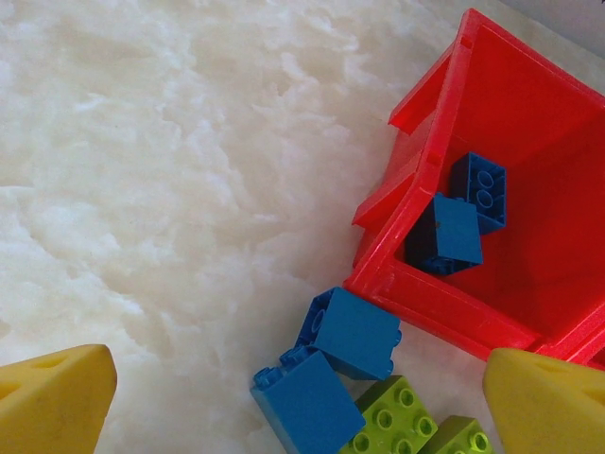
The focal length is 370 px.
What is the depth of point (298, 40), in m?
0.278
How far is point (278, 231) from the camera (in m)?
0.218
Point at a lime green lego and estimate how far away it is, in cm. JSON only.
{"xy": [400, 426], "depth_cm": 18.0}
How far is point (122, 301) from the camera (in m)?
0.179
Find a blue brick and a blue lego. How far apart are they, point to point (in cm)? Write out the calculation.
Blue brick: pixel (477, 180), depth ≈ 25.1 cm
Blue lego: pixel (355, 335), depth ≈ 17.7 cm
Difference across the image ≈ 12.7 cm
Depth difference = 25.1 - 17.7 = 7.4 cm
Total distance = √(difference across the image² + depth difference²) = √(12.7² + 7.4²) = 14.7 cm
